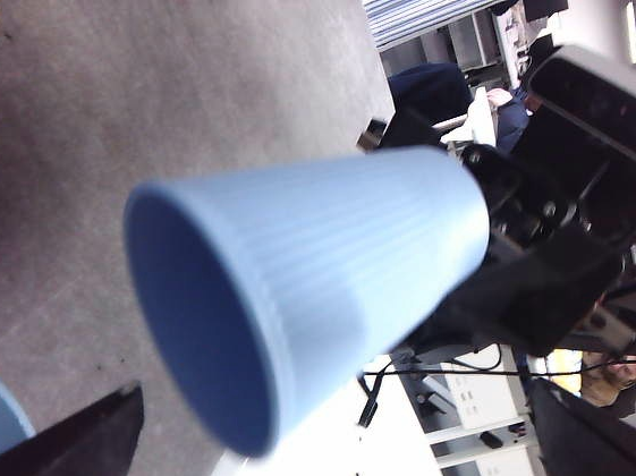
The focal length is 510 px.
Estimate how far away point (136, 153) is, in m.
0.309
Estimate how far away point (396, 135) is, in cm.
23.1
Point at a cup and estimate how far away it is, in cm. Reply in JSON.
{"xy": [307, 285], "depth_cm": 10.3}
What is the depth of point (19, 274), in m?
0.232
